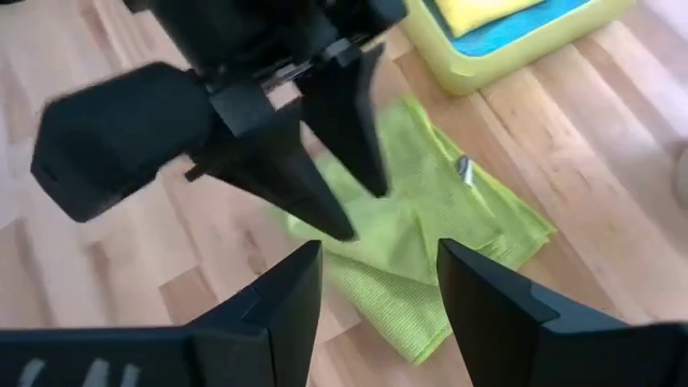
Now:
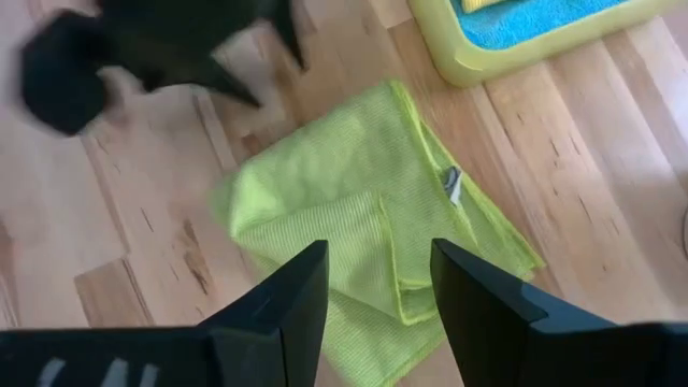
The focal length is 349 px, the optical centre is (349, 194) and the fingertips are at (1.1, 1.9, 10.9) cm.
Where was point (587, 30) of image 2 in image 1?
[555, 33]
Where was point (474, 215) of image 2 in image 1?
[487, 194]
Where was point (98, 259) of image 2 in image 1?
[177, 271]
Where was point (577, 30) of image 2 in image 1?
[547, 33]
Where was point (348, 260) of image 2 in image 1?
[386, 241]
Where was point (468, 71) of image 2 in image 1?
[463, 79]
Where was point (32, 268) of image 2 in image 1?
[126, 282]
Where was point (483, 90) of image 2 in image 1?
[479, 96]
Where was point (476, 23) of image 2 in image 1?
[465, 43]
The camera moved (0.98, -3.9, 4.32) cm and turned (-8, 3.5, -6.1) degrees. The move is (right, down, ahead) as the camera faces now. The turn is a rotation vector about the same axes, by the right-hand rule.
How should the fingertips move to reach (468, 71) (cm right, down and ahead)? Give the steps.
Same point in image 1: (463, 79)
Lens distortion: small
Without the rotation = (463, 79) rotated by (8, -3.5, 6.1) degrees = (460, 37)
Parallax in y = 37 - 71 = -34 px
Pixels from centre = 37 - 194 = -157 px
Depth = (focal length * move down - pixels from centre * move ahead) / parallax = (349 * (-3.9) - (-157) * 4.32) / (-34) = (-1361.1 - (-678.24)) / (-34) = -682.86 / (-34) = 20.1 cm
Right of the camera = (x - centre x) * depth / focal length = (468 - 349) * 20.1 / 349 = 6.9 cm
Down from the camera = (y - centre y) * depth / focal length = (71 - 194) * 20.1 / 349 = -7.1 cm
From the fingertips = (right, down, depth) - fingertips = (6.9, -7.1, 20.1) - (1.1, 1.9, 10.9) = (5.8, -9.0, 9.2) cm
Between the fingers? no
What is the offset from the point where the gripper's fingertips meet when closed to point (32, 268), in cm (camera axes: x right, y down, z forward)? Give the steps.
Same point in image 1: (126, 282)
Lens distortion: small
Without the rotation = (126, 282) rotated by (8, -3.5, 6.1) degrees = (94, 209)
Parallax in x = 94 - 32 = 62 px
Pixels from centre = 94 - 349 = -255 px
Depth = (focal length * move right - pixels from centre * move ahead) / parallax = (349 * 0.98 - (-255) * 4.32) / 62 = (342.02 - (-1101.6)) / 62 = 1443.62 / 62 = 23.3 cm
Right of the camera: about -21.4 cm
Down from the camera: about 5.0 cm
From the fingertips = (right, down, depth) - fingertips = (-21.4, 5.0, 23.3) - (1.1, 1.9, 10.9) = (-22.5, 3.1, 12.4) cm
Between the fingers? no
